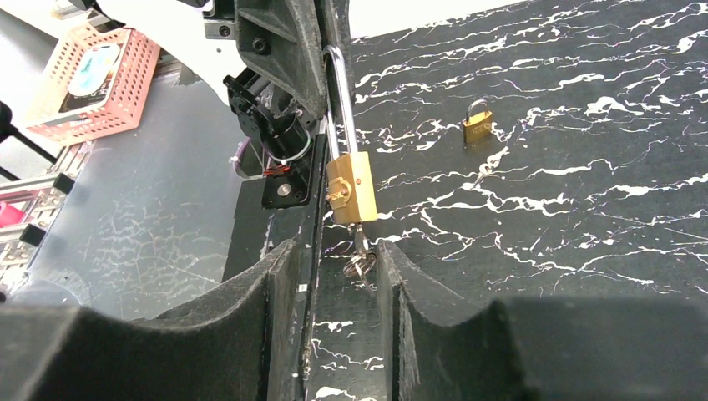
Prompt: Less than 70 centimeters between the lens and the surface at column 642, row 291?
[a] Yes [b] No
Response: [a]

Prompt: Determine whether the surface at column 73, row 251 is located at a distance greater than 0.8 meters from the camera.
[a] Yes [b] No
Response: [b]

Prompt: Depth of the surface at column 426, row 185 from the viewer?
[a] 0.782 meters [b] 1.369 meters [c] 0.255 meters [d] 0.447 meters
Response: [d]

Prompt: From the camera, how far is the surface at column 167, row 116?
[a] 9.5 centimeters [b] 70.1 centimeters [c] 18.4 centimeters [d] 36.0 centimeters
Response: [b]

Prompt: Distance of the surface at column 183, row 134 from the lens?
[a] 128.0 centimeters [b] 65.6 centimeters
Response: [b]

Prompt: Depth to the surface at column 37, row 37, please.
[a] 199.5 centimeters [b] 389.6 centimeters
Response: [a]

